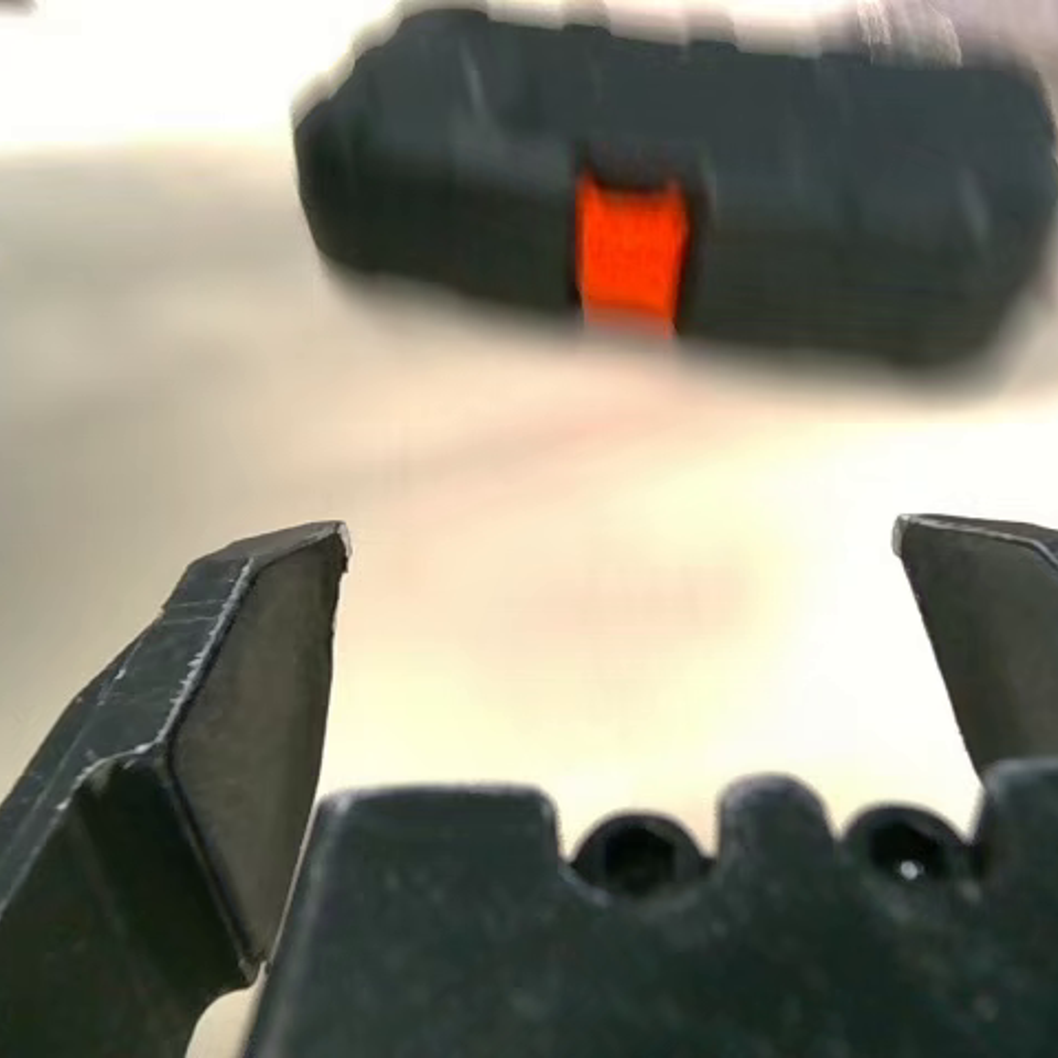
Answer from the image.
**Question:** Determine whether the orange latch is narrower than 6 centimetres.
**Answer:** yes

